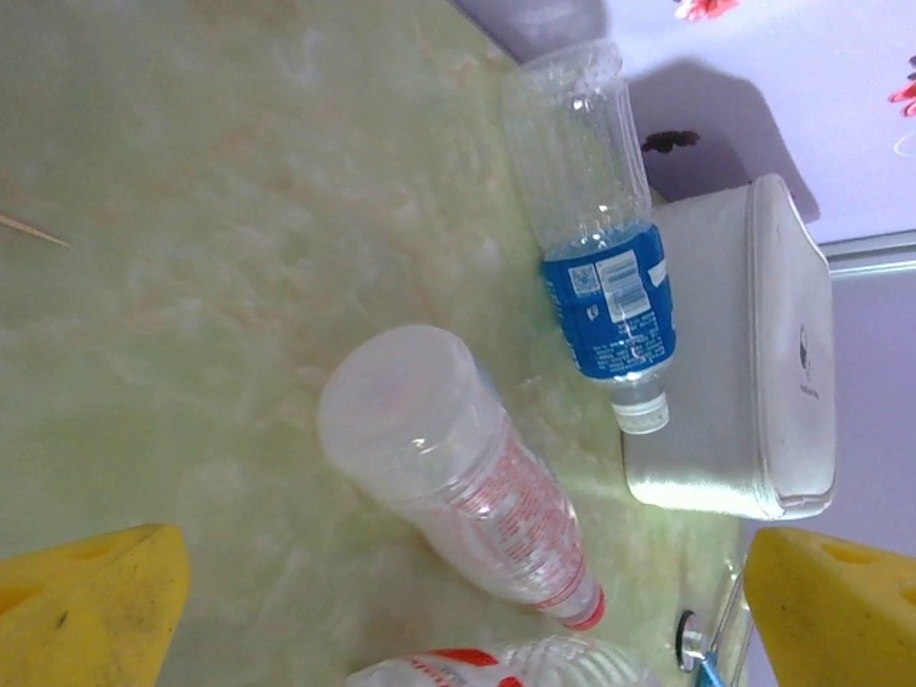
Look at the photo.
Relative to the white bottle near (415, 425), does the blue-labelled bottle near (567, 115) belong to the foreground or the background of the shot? the background
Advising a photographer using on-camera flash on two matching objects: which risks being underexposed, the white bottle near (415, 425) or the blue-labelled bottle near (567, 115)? the blue-labelled bottle
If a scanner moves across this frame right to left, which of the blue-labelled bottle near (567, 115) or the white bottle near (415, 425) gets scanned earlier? the blue-labelled bottle
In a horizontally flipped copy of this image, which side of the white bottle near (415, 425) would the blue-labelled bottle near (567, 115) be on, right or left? left
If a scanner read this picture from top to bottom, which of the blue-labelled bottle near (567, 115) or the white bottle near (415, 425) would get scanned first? the blue-labelled bottle
